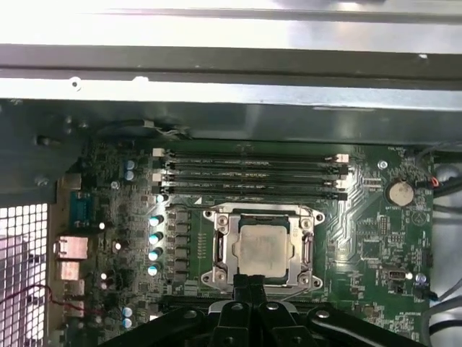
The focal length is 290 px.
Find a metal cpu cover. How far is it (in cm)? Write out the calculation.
Pixel: (260, 238)
Opposite edges: (213, 247), (313, 250)
Size in the image = √((313 − 213)² + (250 − 247)²) = 100 px
Physical size ≈ 8.3 cm
Distance from the camera = focal length × physical size ÷ size in the image = 290 × 8.3 ÷ 100 = 24.1 cm
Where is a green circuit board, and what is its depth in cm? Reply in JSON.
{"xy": [368, 236], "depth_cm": 24.1}
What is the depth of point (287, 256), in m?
0.235
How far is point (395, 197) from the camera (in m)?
0.235
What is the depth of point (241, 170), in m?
0.243
